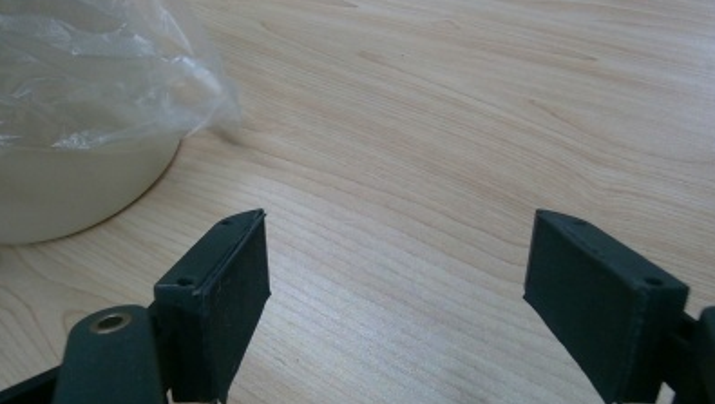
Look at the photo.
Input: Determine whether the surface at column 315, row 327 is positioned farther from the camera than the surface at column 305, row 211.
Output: No.
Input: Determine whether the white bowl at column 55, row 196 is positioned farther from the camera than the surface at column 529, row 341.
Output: Yes.
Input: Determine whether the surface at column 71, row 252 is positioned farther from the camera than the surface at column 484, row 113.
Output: No.
